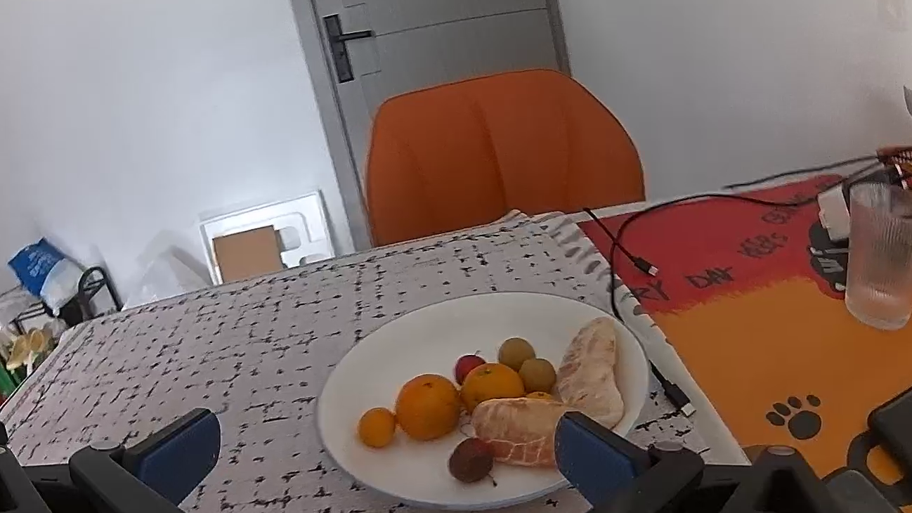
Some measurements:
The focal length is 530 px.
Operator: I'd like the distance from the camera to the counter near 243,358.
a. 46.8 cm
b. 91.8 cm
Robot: a
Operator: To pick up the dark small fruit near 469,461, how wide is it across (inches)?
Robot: 1.0 in.
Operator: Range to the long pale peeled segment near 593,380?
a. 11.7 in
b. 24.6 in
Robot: a
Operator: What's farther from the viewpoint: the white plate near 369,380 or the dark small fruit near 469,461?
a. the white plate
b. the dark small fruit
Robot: a
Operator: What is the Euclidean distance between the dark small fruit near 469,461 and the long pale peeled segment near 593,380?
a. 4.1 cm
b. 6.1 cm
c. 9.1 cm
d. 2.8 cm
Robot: c
